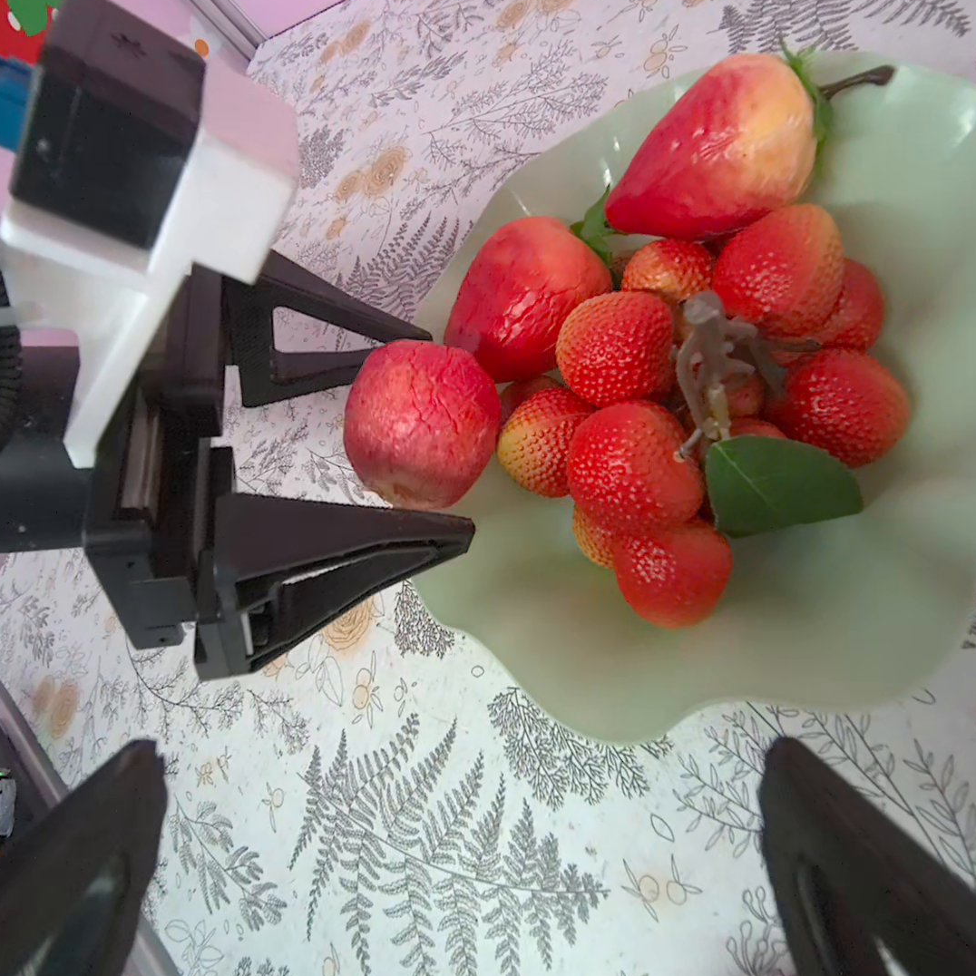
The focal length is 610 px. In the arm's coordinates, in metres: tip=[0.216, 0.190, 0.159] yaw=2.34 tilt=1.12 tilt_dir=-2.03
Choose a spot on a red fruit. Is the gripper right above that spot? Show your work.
Red fruit: at (421, 404)
Spot straight below the gripper: (714, 798)
Offset right in the image: about -0.042 m
Offset up in the image: about 0.102 m
Image right, in the arm's axes = (cos(yaw), sin(yaw)) = (cos(2.34), sin(2.34)) = (-0.696, 0.718)
Image up, in the arm's axes = (-sin(yaw), cos(yaw)) = (-0.718, -0.696)
Move = offset right * image right + offset up * image up = -0.042 * (-0.696, 0.718) + 0.102 * (-0.718, -0.696) = (-0.044, -0.101) m
Target = tip + move = (0.216, 0.190) + (-0.044, -0.101) = (0.172, 0.089) m
Length of the move = sqrt((-0.044)^2 + (-0.101)^2) = 0.110 m
Lined up (within 0.02 m)? 0.110 >= 0.02, so no
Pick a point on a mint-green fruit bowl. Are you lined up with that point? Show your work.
Mint-green fruit bowl: at (838, 622)
Spot straight below the gripper: (714, 798)
Offset right in the image: about 0.052 m
Offset up in the image: about 0.038 m
Image right, in the arm's axes = (cos(yaw), sin(yaw)) = (cos(2.34), sin(2.34)) = (-0.696, 0.718)
Image up, in the arm's axes = (-sin(yaw), cos(yaw)) = (-0.718, -0.696)
Move = offset right * image right + offset up * image up = 0.052 * (-0.696, 0.718) + 0.038 * (-0.718, -0.696) = (-0.063, 0.011) m
Target = tip + move = (0.216, 0.190) + (-0.063, 0.011) = (0.153, 0.201) m
Length of the move = sqrt((-0.063)^2 + 0.011^2) = 0.064 m
Lined up (within 0.02 m)? 0.064 >= 0.02, so no
